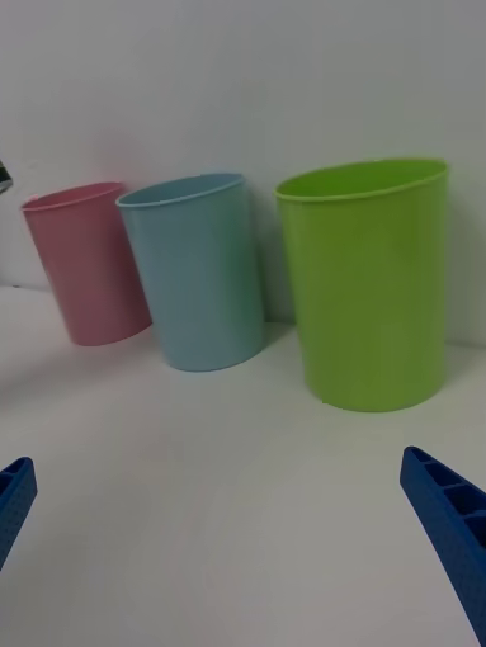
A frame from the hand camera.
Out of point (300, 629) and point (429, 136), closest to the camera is point (300, 629).
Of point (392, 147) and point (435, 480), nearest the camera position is point (435, 480).
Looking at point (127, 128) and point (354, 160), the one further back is point (127, 128).
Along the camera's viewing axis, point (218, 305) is 587 millimetres out.
